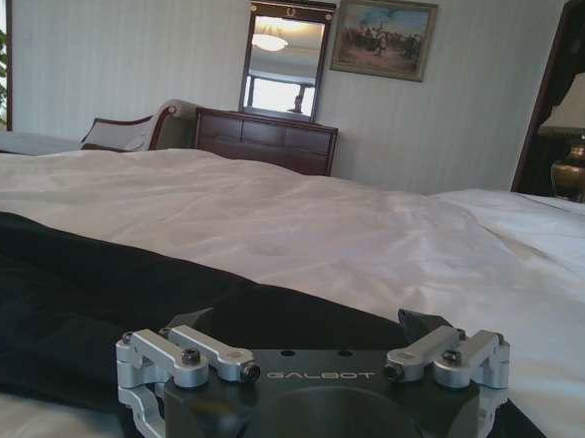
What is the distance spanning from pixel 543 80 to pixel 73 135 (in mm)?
4321

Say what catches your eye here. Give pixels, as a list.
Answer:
- black fabric (75, 315)

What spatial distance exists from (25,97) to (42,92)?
20.2cm

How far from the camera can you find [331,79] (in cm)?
348.2

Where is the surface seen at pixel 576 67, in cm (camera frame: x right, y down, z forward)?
(221.4, -118.6, 306.2)

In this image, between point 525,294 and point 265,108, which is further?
point 265,108

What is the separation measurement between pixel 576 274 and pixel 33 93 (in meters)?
4.652

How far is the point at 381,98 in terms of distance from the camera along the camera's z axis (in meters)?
3.456

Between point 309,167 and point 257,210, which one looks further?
point 309,167

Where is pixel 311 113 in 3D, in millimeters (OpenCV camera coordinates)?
(170, -948, 3544)

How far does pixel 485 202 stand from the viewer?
3.760ft

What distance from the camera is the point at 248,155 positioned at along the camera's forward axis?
10.495ft

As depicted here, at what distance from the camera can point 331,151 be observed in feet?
10.202

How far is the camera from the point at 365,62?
134.31 inches

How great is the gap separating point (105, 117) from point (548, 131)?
12.111 feet

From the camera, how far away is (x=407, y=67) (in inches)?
132.87

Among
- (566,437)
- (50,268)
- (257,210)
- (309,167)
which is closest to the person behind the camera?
(566,437)

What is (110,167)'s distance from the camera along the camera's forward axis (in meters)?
0.914
